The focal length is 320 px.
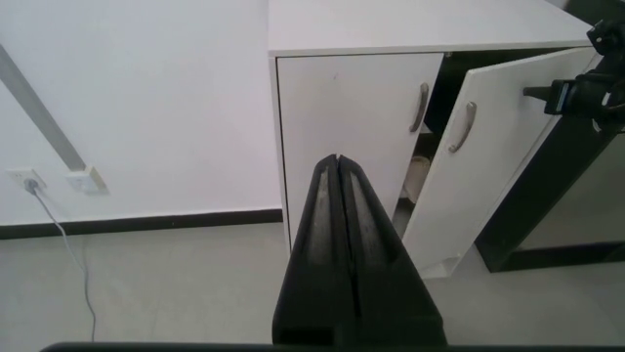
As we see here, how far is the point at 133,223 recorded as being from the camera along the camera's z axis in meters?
1.16

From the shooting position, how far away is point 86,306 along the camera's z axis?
1027 mm

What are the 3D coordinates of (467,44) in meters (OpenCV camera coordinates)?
(0.238, -0.206, 0.485)

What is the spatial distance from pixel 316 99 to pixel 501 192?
544 millimetres

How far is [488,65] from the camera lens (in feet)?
1.73

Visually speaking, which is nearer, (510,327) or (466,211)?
(466,211)

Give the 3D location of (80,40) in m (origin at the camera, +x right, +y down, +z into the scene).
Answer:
(-0.509, -0.308, 0.706)

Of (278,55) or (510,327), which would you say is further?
(510,327)

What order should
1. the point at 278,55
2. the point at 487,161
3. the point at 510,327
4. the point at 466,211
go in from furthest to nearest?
the point at 510,327 → the point at 466,211 → the point at 487,161 → the point at 278,55

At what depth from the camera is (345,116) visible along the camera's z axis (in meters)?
0.56

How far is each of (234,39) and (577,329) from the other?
134.6 cm

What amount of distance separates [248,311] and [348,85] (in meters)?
0.81

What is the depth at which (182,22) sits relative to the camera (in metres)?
0.70

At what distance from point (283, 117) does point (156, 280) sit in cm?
85.1

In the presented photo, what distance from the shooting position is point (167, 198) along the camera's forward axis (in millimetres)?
1100

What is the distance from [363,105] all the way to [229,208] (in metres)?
0.77

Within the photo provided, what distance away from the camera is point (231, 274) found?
110.0cm

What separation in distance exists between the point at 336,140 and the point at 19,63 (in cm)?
74.9

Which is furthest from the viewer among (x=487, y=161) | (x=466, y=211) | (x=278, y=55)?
(x=466, y=211)

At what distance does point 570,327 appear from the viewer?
1.03 m

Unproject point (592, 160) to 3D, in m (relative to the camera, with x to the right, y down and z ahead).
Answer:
(0.635, -0.043, 0.718)

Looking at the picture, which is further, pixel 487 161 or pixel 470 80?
pixel 487 161

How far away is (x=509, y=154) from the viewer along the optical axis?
66.8 centimetres
